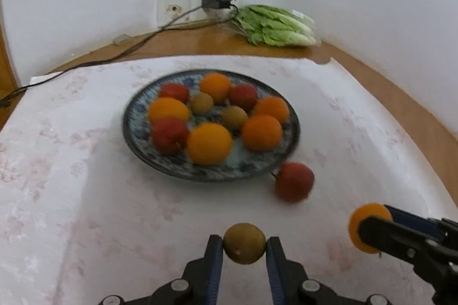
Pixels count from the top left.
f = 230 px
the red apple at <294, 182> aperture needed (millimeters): 30
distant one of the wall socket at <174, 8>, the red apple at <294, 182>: wall socket
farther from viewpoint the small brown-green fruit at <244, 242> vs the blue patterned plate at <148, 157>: blue patterned plate
